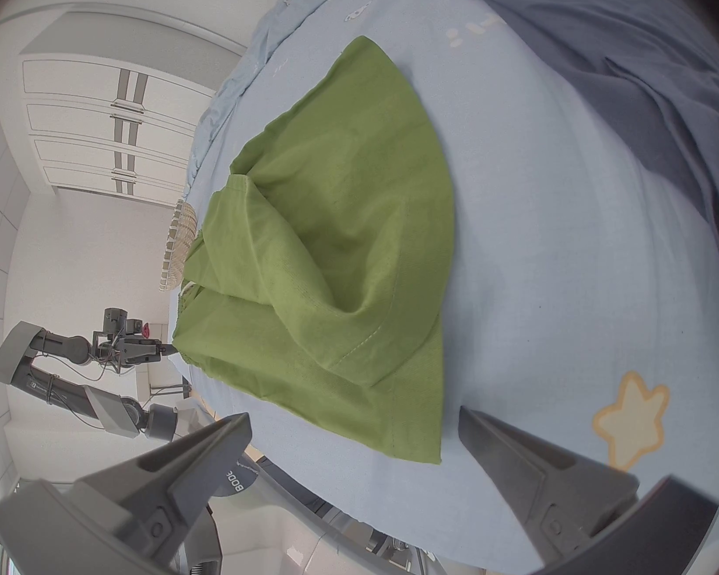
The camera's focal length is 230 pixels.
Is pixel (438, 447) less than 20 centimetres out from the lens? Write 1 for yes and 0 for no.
1
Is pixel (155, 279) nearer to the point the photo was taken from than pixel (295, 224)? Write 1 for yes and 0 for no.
0
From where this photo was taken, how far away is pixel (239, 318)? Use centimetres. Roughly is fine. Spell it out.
Twenty centimetres.
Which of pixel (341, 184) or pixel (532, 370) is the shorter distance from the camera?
Pixel (532, 370).
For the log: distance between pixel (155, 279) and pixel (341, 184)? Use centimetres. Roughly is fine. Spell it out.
Three hundred forty-eight centimetres.
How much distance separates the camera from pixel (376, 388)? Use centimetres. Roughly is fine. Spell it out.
Ten centimetres.
